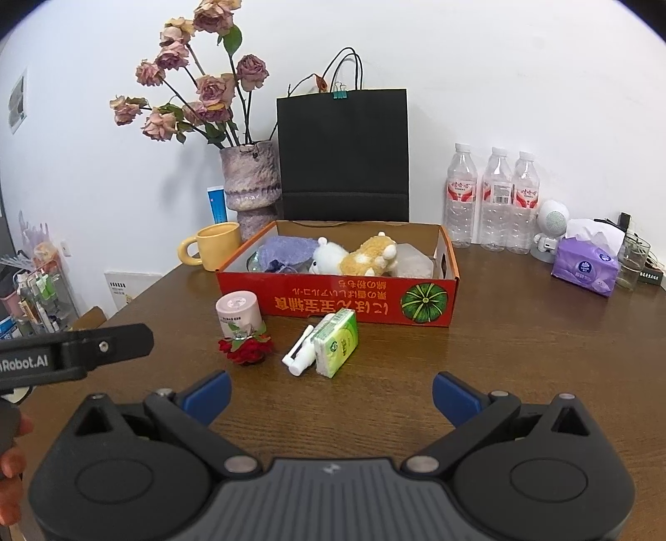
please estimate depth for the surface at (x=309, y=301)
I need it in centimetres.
41.5 centimetres.
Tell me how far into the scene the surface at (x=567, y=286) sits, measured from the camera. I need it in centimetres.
46.2 centimetres.
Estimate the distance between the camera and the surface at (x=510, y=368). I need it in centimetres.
31.2 centimetres.
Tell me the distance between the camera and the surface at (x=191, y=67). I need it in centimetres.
60.0 centimetres.
